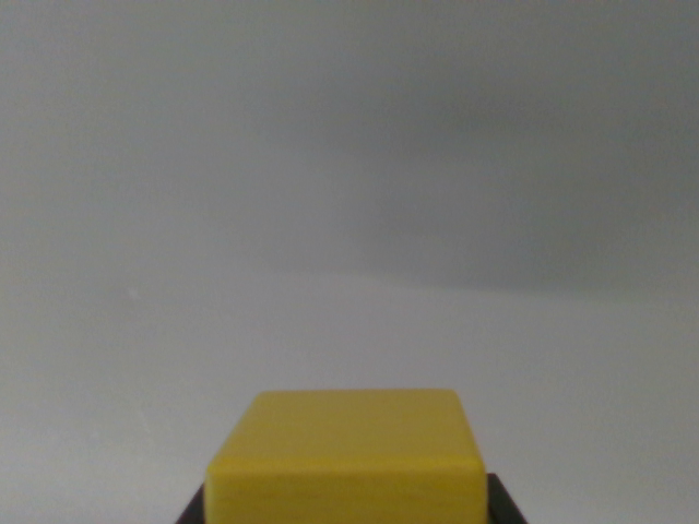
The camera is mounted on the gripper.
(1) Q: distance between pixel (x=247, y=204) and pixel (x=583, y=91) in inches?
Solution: 5.0
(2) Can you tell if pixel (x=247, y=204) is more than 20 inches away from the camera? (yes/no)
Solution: no
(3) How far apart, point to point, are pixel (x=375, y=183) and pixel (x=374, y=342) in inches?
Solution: 2.4
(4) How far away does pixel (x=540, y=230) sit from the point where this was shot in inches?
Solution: 9.6
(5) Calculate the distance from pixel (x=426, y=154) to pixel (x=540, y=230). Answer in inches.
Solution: 2.0
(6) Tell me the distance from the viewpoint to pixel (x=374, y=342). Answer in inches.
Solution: 10.0
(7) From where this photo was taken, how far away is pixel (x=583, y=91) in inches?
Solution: 9.4
